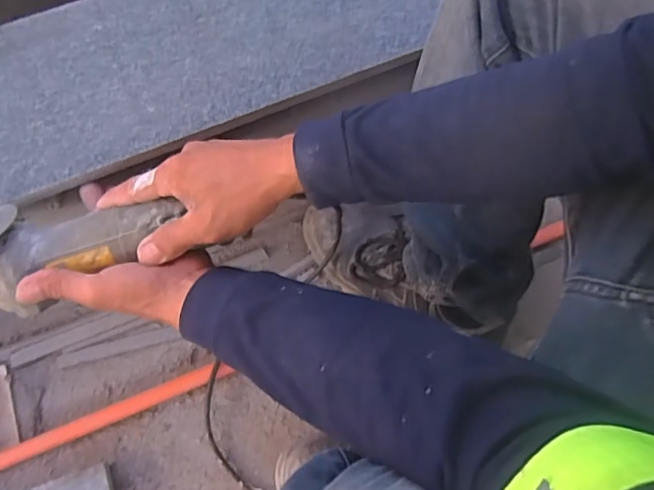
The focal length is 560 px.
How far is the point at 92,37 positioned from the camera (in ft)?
1.83

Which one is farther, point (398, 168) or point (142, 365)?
point (142, 365)

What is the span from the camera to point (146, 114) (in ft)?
1.73

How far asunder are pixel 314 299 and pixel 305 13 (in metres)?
0.34

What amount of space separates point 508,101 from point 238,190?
0.629ft

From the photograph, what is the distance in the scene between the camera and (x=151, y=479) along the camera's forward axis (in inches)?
26.10

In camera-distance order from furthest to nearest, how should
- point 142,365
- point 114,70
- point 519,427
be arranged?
point 142,365, point 114,70, point 519,427

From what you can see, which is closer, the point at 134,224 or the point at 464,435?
the point at 464,435

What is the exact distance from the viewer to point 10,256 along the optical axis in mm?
427

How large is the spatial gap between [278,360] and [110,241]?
0.17m

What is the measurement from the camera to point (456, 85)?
0.39m

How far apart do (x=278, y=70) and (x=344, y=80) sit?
0.07 metres

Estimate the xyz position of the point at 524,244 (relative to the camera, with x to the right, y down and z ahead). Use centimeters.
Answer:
(19.3, -0.2, 57.8)

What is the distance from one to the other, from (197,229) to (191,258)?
4.7cm

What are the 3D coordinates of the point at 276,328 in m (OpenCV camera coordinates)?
(-0.037, 0.059, 0.394)

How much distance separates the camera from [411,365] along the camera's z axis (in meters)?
0.35

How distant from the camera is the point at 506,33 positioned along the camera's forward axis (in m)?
0.45

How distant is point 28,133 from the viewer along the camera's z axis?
0.51m

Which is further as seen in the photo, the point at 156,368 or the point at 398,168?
the point at 156,368

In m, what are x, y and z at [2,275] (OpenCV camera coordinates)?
(-0.265, 0.025, 0.430)

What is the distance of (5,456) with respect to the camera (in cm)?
63.6

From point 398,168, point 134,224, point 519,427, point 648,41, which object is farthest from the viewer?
point 134,224

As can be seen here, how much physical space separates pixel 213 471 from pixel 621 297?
1.609 feet
